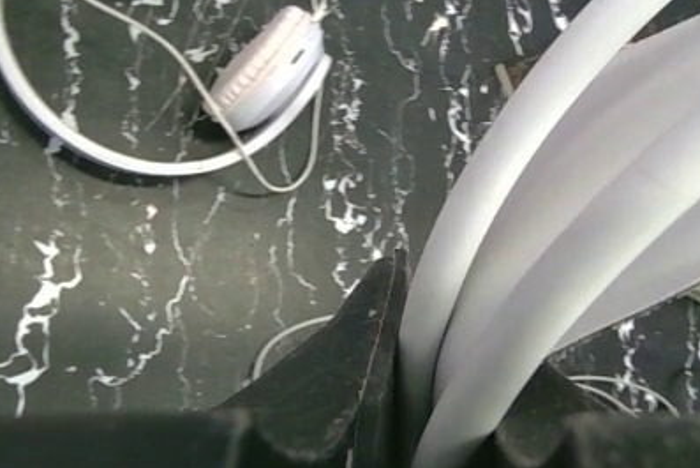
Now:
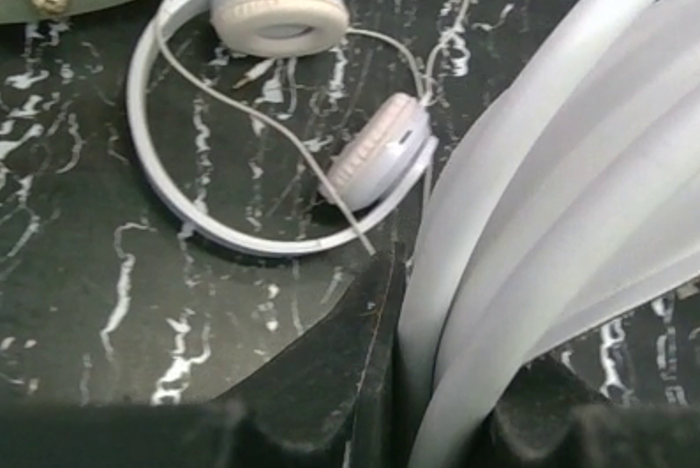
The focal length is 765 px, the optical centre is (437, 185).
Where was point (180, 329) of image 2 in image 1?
[48, 252]
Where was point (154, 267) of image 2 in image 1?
[17, 185]
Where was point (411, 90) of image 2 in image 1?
[305, 1]
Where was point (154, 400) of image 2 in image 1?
[20, 327]
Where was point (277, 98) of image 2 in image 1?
[157, 0]
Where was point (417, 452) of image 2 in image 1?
on the gripper
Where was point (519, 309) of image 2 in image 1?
moved
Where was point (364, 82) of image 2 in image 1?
out of view
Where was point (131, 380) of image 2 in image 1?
out of view
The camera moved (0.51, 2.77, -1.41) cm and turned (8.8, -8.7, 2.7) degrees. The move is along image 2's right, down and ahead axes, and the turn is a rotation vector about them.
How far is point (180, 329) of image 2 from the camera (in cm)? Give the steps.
Match in image 1: (48, 252)
Lens distortion: small
With the camera's turn undone = (48, 252) rotated by (-8.8, 8.7, -2.7) degrees = (183, 380)
Disparity in y = 380 - 329 = 51 px
Pixels from centre = 380 - 185 = 195 px
Depth = (focal length × move down - pixels from centre × move ahead) / disparity = (765 × 2.77 - 195 × (-1.41)) / 51 = (2119.05 - (-274.95)) / 51 = 2394 / 51 = 46.9 cm
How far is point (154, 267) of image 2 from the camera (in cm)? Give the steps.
Match in image 1: (17, 185)
Lens distortion: small
With the camera's turn undone = (17, 185) rotated by (-8.8, 8.7, -2.7) degrees = (156, 316)
Disparity in y = 316 - 267 = 49 px
Pixels from centre = 316 - 185 = 131 px
Depth = (focal length × move down - pixels from centre × move ahead) / disparity = (765 × 2.77 - 131 × (-1.41)) / 49 = (2119.05 - (-184.71)) / 49 = 2303.76 / 49 = 47.0 cm
